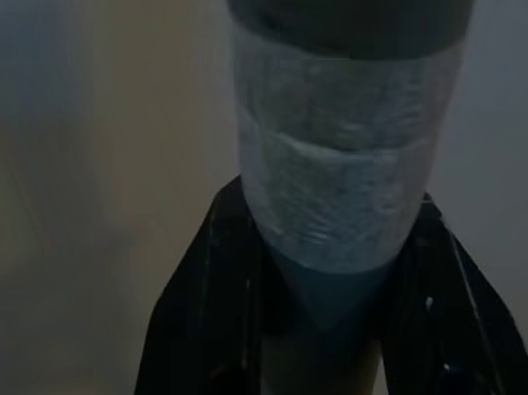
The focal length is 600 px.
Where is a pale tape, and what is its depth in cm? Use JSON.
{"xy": [344, 162], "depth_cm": 6.2}
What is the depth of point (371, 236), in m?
0.069
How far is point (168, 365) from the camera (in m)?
0.065
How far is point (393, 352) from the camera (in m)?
0.079
